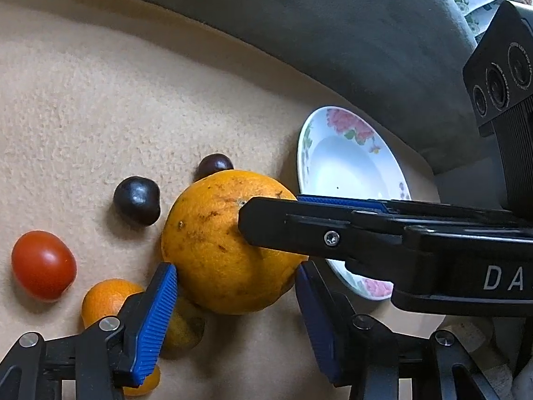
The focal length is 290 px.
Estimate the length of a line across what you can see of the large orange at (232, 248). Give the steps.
Real size ≈ 6.6 cm
Endpoints: (217, 172), (245, 313)
Apparent size = √((245 - 217)² + (313 - 172)²) = 144 px
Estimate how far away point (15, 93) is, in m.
0.129
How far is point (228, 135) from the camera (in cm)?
20.7
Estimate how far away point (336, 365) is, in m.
0.063
